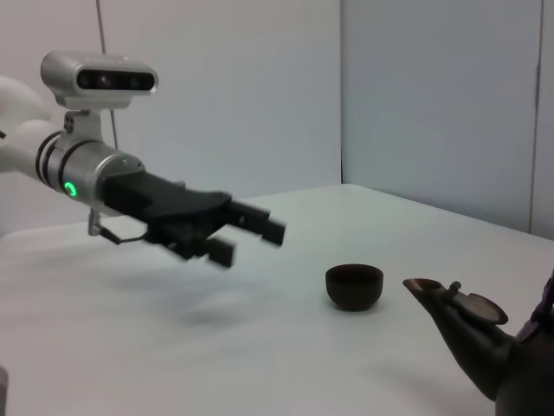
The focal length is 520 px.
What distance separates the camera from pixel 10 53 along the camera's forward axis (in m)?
0.711

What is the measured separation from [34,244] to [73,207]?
11.1cm

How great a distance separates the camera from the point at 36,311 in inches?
19.23

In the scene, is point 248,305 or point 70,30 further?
point 70,30

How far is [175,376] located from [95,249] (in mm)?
344

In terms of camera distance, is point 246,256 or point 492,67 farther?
point 492,67

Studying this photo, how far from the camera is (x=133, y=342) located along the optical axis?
42.3 cm

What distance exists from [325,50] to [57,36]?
0.433 meters

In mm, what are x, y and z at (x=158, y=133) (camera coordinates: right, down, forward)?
(-195, -119, 828)

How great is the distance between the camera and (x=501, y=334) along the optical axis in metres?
0.263

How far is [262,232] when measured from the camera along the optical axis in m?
0.469

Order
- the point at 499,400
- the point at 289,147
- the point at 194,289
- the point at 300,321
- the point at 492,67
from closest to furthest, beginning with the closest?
1. the point at 499,400
2. the point at 300,321
3. the point at 194,289
4. the point at 492,67
5. the point at 289,147

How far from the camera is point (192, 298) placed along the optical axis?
0.502 m

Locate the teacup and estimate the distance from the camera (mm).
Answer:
(355, 286), 444 mm

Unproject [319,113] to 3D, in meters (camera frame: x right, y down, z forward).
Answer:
(0.067, -0.174, 0.949)

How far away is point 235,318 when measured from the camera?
0.456 metres

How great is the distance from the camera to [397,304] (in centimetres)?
47.2

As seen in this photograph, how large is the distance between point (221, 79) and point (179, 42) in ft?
0.279
